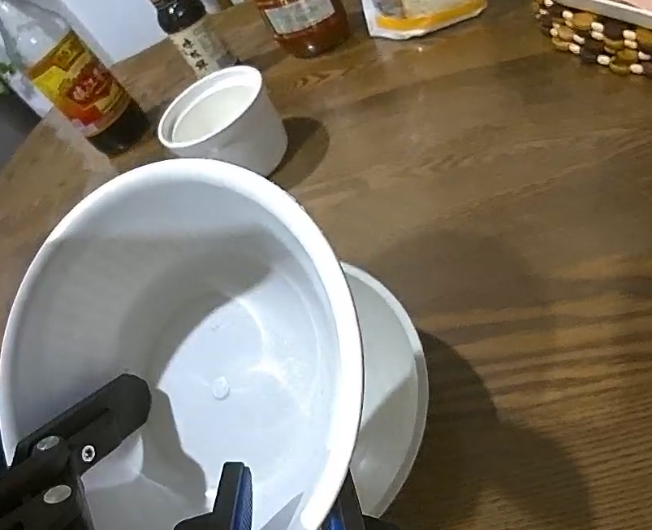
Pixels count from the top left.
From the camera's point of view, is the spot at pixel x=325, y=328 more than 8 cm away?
Yes

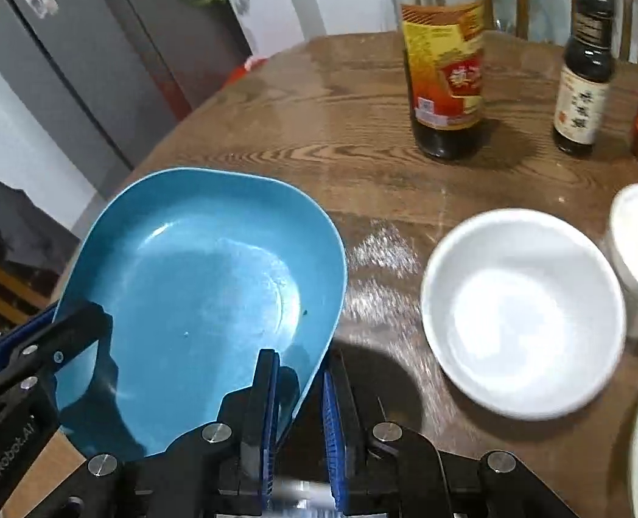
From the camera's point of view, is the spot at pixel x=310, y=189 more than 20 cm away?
Yes

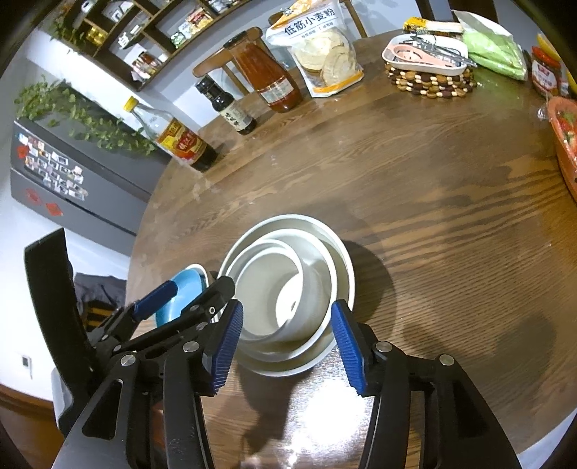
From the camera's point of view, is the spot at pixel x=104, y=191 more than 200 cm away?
No

